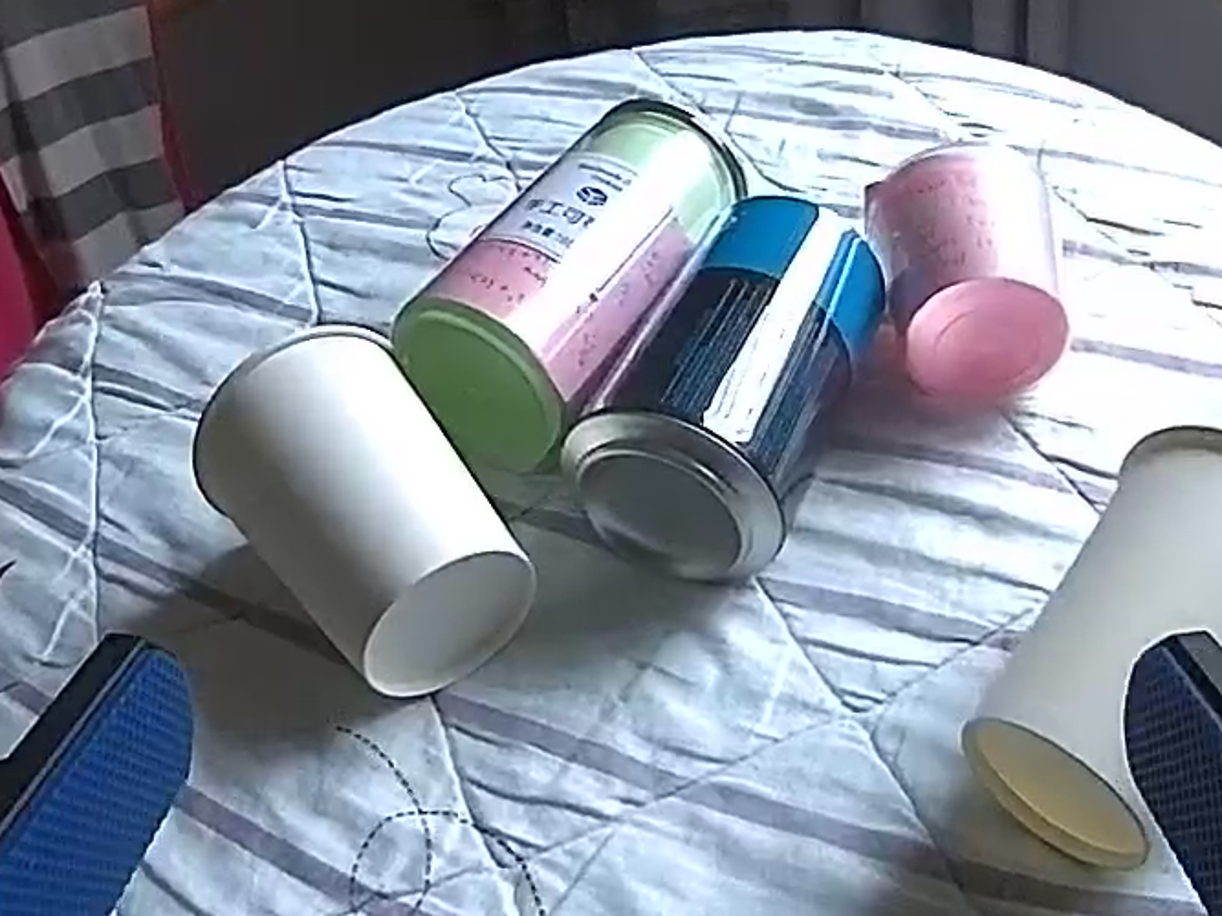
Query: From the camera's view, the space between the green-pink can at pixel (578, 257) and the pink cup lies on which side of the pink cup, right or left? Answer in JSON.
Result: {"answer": "left"}
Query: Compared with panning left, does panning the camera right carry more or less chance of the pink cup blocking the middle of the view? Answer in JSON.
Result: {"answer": "more"}
